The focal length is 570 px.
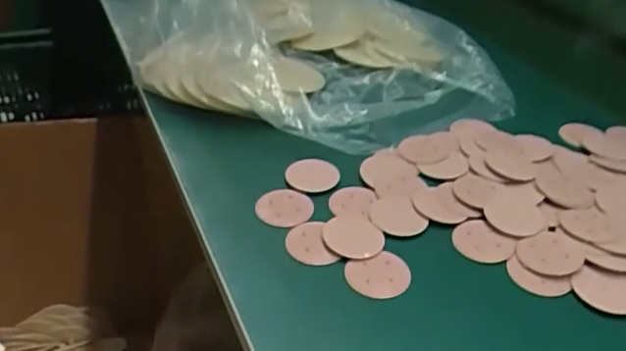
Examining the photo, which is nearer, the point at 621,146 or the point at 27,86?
the point at 621,146

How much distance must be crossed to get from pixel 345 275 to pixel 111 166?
1.664 ft

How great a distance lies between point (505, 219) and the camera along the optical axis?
424 mm

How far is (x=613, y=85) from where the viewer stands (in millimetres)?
1176

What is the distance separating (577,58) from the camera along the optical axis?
108.1 centimetres

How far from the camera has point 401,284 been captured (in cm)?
38.3

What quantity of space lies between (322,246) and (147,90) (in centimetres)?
26.5

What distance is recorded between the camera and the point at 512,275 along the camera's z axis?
15.38 inches

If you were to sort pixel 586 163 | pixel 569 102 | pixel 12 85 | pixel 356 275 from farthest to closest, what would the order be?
pixel 12 85
pixel 569 102
pixel 586 163
pixel 356 275

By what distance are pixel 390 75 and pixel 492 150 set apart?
137 millimetres

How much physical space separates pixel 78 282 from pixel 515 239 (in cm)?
75.5

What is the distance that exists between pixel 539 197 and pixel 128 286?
0.691 meters

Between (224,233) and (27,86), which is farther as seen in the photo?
(27,86)

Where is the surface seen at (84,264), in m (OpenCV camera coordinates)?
(-0.364, 0.142, 0.914)

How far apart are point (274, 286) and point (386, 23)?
34.9 cm

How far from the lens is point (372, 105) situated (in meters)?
0.516

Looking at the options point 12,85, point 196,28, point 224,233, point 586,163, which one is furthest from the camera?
point 12,85

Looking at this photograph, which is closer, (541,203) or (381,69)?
(541,203)

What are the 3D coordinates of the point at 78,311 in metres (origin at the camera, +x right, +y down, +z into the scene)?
(-0.392, 0.227, 0.954)

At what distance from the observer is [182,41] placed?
1.766ft

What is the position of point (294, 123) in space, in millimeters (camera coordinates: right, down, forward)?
(-15, -44, 477)

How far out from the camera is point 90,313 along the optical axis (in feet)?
3.148

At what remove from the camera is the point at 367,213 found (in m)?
0.425
